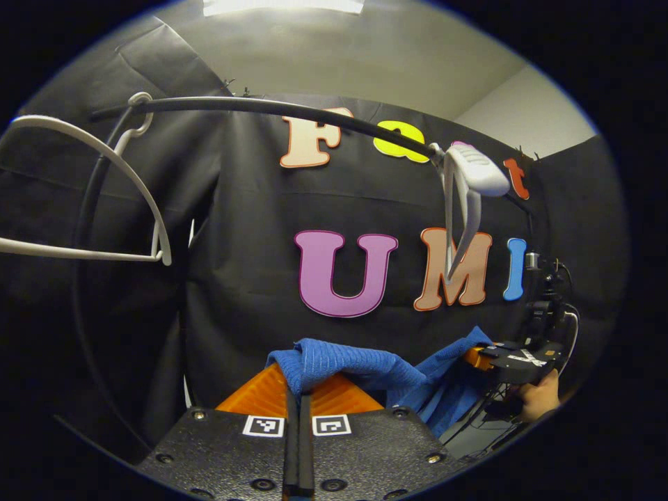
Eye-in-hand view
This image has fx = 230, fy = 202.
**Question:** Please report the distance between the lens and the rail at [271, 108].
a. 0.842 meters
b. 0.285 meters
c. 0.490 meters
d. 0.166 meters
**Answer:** d.

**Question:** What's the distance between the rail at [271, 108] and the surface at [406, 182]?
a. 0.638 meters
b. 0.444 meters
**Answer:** a.

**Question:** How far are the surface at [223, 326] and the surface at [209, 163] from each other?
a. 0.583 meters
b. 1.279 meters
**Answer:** a.

